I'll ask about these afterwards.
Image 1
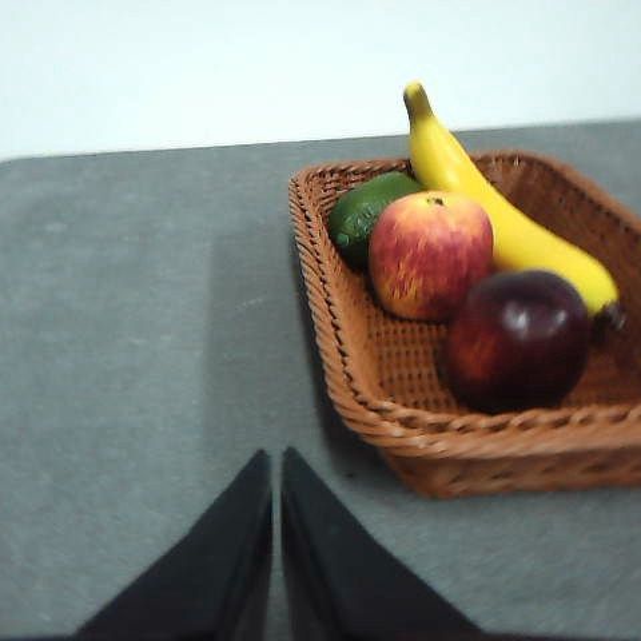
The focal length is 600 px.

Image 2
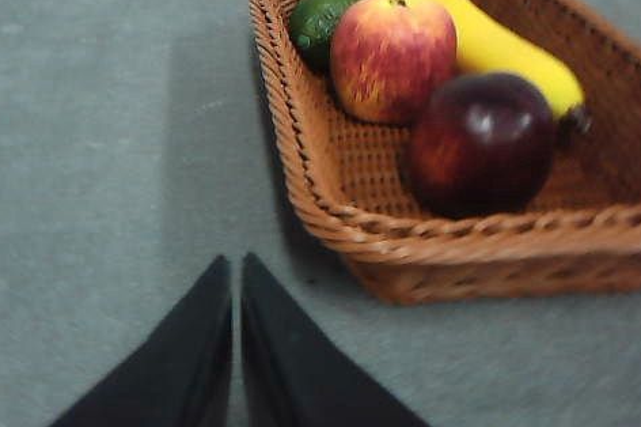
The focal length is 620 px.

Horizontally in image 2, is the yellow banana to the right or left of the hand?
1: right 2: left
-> 1
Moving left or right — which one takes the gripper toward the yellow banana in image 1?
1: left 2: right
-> 2
